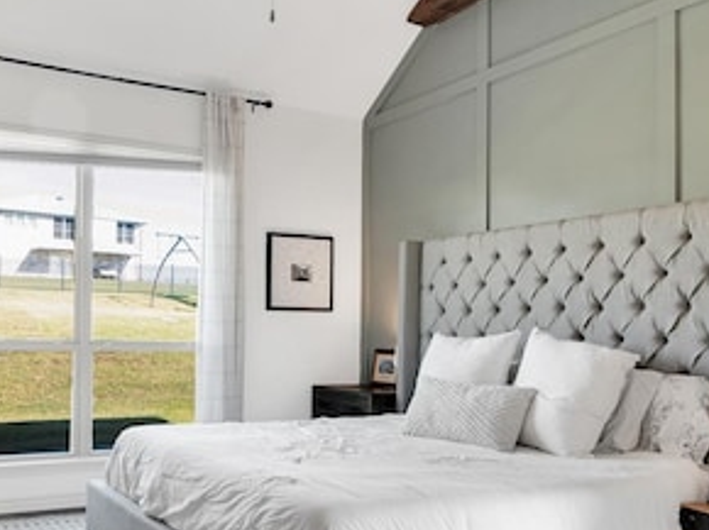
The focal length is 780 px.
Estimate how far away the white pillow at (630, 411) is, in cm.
342.2
